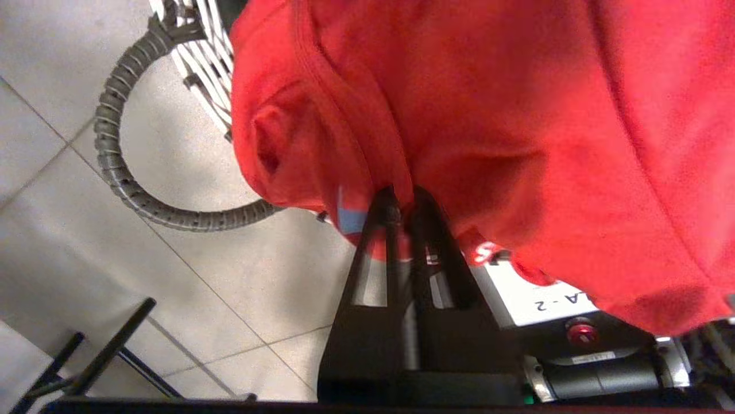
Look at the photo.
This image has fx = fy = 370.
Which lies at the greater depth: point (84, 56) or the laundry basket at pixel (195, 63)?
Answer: Looking at point (84, 56) and the laundry basket at pixel (195, 63), the one further back is point (84, 56).
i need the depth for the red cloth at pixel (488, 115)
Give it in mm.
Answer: The red cloth at pixel (488, 115) has a depth from the camera of 129 millimeters.
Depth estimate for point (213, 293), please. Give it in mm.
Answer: The distance between the lens and point (213, 293) is 877 millimeters.
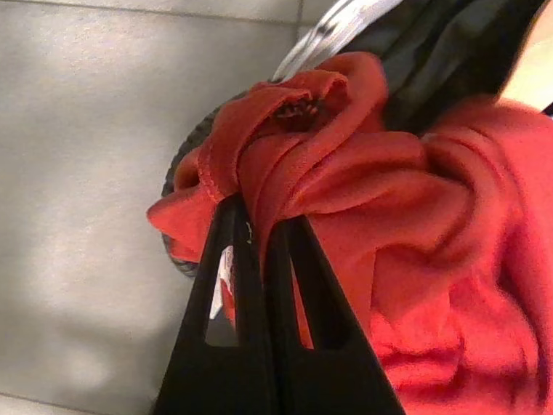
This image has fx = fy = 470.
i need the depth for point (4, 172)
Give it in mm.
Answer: Point (4, 172) has a depth from the camera of 648 millimeters.
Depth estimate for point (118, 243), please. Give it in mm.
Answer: The distance between the lens and point (118, 243) is 664 millimeters.
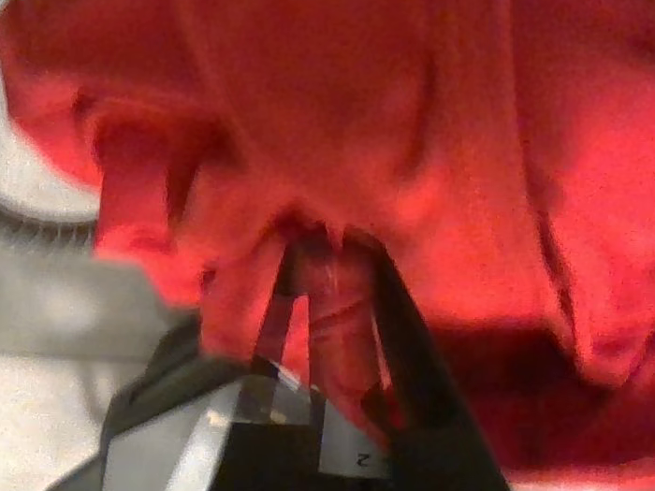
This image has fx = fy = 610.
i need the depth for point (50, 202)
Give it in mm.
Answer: Point (50, 202) has a depth from the camera of 616 millimeters.
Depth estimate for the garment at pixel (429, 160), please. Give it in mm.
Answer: The distance between the lens and the garment at pixel (429, 160) is 137 millimeters.
